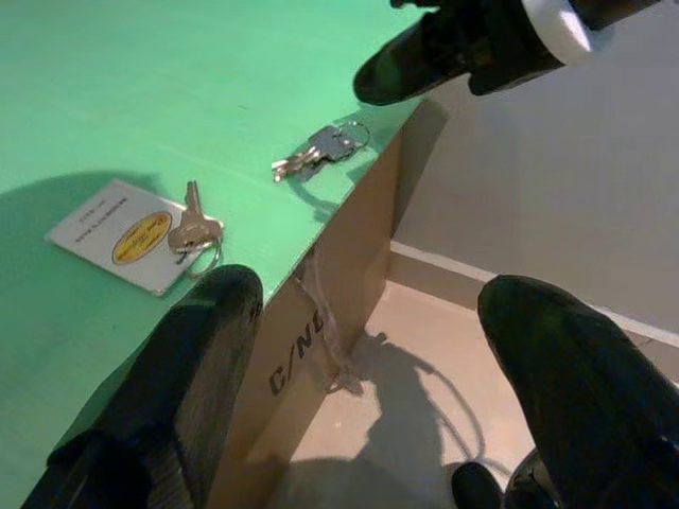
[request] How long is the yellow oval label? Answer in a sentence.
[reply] It comes to about 3.7 cm.
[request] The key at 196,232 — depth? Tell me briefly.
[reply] Somewhere near 22.7 cm.
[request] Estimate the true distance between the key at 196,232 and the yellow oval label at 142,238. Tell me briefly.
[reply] 2.8 cm
